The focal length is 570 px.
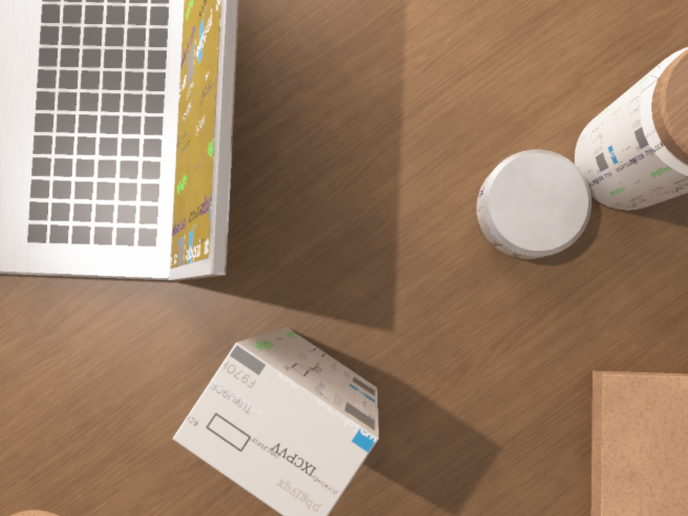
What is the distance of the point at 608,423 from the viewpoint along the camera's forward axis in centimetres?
44.1

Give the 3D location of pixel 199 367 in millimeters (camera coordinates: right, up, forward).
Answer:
(-123, -94, 484)

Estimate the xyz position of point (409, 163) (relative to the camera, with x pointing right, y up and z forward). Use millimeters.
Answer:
(56, 81, 488)

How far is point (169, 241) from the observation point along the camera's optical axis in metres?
0.48

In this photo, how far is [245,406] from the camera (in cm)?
30.1

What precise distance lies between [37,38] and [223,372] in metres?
0.38

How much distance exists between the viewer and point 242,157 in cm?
49.6

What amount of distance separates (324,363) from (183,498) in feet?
0.60

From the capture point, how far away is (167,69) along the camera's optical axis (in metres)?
0.49

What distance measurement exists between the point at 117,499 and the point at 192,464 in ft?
0.23

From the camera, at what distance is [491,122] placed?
487mm

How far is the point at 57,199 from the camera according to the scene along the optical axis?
0.49m

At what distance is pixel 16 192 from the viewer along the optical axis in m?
0.49

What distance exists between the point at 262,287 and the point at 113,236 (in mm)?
132

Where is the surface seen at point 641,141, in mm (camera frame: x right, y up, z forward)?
(189, 74, 363)

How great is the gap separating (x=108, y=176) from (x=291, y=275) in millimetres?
175

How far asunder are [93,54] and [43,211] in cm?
14.1

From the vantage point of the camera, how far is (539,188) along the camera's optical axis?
1.461ft
